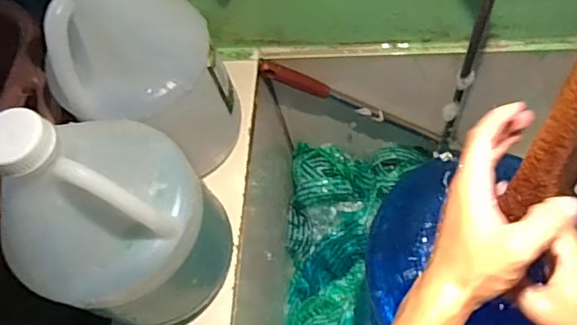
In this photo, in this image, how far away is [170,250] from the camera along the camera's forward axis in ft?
1.46

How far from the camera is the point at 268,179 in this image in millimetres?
941

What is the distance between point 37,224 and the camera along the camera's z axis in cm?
41.5

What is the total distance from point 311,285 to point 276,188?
170mm

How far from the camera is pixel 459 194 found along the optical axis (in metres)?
0.39

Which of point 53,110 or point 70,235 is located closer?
point 70,235

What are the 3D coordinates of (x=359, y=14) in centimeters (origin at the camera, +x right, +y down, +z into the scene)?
(8.9, -18.4, 66.3)

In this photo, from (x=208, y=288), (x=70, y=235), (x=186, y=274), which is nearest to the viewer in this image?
(x=70, y=235)

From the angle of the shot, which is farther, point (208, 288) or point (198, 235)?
point (208, 288)

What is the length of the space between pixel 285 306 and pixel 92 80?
1.822 feet

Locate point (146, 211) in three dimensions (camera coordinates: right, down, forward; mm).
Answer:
(-101, 34, 417)

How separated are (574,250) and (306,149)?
57.1 cm

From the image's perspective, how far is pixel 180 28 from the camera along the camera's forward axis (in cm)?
48.7

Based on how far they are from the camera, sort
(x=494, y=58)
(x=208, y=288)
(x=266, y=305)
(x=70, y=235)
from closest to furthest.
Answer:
(x=70, y=235) → (x=208, y=288) → (x=494, y=58) → (x=266, y=305)

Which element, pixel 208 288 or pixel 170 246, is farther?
pixel 208 288

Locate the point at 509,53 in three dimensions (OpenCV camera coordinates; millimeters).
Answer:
(289, -142, 675)

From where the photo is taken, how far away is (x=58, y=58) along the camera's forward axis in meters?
0.46

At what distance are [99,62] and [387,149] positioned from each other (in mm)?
567

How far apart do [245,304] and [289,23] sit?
1.488 feet

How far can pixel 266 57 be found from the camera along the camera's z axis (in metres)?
0.71

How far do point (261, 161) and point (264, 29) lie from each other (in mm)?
290

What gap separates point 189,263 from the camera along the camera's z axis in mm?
486

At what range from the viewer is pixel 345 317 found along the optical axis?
87.3 cm
